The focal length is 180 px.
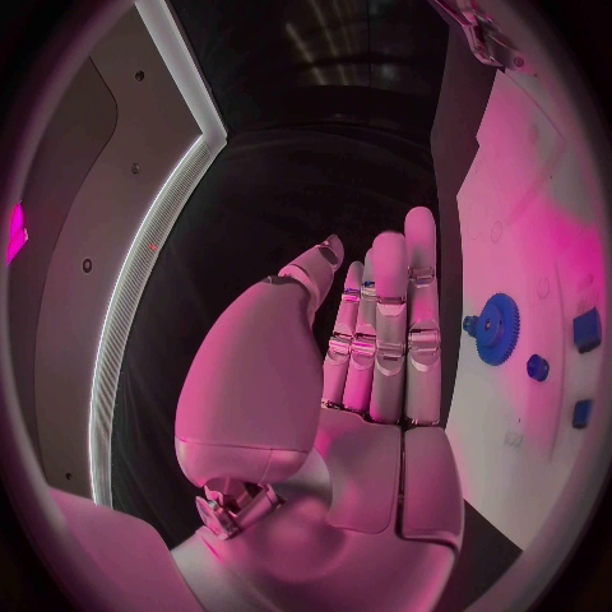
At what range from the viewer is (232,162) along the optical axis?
109.9cm

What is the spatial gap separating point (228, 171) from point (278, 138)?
41.9 centimetres

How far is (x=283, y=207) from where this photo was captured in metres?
0.836

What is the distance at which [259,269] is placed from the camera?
77.7cm

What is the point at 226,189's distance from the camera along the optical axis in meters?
1.016

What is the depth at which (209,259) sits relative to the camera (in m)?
0.877

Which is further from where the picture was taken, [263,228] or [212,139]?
[212,139]

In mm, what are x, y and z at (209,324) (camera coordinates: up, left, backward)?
(-68, 481, -770)

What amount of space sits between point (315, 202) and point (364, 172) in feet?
0.967

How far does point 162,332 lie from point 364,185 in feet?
4.306

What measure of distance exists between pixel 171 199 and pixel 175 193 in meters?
0.054

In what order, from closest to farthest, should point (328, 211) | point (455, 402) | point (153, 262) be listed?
point (455, 402)
point (328, 211)
point (153, 262)

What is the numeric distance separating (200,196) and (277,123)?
756mm

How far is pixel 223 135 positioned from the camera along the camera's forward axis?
1197mm

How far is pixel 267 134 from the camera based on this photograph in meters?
1.087

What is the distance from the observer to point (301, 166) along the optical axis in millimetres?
888

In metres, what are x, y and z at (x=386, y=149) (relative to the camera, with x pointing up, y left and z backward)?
(0.726, -0.454, -0.781)

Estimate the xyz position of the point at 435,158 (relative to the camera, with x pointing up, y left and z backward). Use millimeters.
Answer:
(334, -358, -339)

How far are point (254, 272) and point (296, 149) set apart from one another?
2.367 feet

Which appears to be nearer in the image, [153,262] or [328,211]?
[328,211]

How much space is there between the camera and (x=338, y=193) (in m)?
0.778

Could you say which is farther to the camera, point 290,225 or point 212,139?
point 212,139

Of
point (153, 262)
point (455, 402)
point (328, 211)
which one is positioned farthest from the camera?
point (153, 262)
